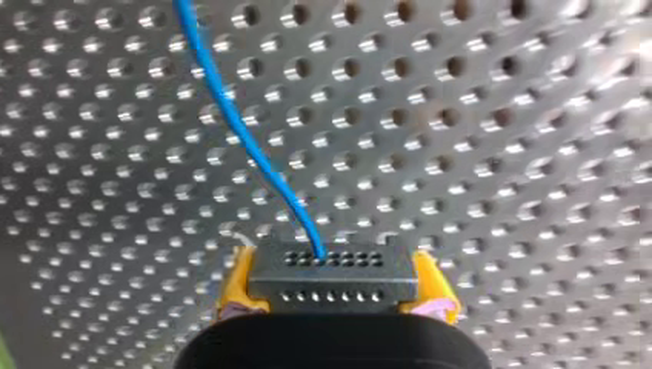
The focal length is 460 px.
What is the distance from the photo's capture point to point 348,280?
0.102 meters

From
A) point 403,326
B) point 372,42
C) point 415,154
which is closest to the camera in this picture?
point 403,326

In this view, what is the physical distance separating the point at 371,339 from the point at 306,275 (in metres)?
0.030

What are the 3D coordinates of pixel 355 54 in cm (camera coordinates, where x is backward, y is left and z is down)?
(-17.7, -1.1, -5.5)

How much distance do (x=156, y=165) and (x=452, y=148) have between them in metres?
0.138

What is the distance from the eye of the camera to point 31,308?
0.953ft

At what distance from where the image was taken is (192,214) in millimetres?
234

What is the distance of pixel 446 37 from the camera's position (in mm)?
167

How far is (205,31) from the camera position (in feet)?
0.610

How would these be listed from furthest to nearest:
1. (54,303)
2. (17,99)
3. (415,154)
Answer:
(54,303)
(17,99)
(415,154)

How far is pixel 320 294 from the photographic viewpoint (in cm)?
10.4

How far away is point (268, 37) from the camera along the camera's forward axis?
0.592ft

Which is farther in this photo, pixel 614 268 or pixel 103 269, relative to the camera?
pixel 103 269

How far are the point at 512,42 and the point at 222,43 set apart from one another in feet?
0.359

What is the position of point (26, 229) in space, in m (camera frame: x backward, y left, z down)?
(-0.258, 0.167, 0.018)

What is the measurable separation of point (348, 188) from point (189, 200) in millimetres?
80

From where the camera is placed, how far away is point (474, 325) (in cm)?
23.5

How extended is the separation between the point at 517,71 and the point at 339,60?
0.066 m

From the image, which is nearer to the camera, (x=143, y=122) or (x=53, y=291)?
(x=143, y=122)

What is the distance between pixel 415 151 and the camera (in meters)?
0.194

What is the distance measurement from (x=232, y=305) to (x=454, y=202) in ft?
0.417

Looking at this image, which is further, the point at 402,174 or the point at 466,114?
the point at 402,174

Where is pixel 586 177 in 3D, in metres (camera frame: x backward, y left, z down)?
(-0.185, -0.103, -0.008)
